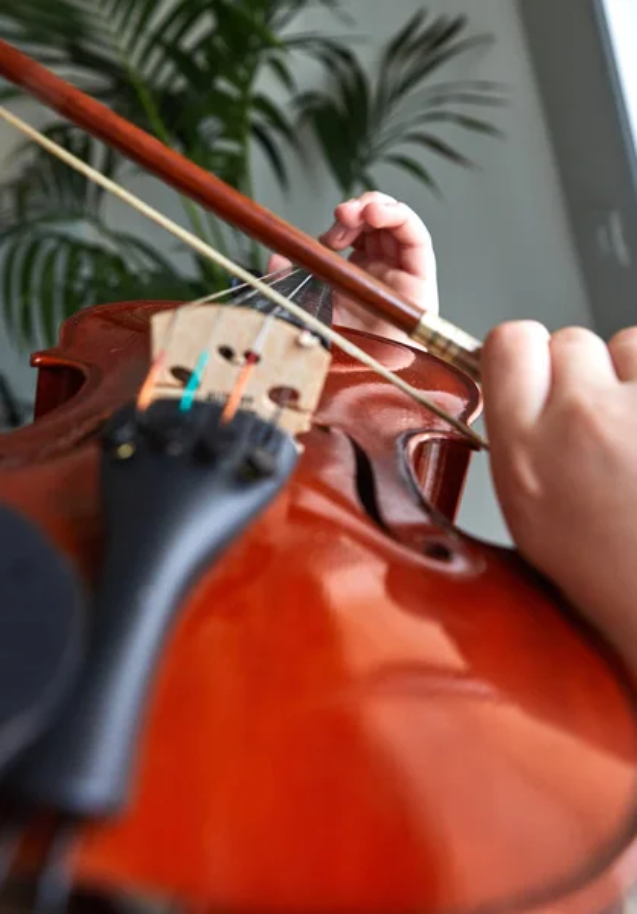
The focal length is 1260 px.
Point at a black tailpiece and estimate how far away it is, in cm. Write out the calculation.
Position in the image: (148, 581)
Endpoints: (57, 809), (218, 407)
Size in pixels = √((218 - 57)² + (809 - 407)²) = 433 px
True size ≈ 7.6 cm
Depth = focal length · true size / size in pixels = 1260 · 7.6 / 433 = 22.1 cm
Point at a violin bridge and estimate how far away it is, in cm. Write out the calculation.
Position in the image: (227, 361)
Endpoints: (151, 335), (322, 386)
Size in pixels = √((322 - 151)² + (386 - 335)²) = 178 px
True size ≈ 4.0 cm
Depth = focal length · true size / size in pixels = 1260 · 4.0 / 178 = 28.3 cm
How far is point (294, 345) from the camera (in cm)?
28.6
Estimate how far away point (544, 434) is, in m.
0.259
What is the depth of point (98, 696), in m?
0.192
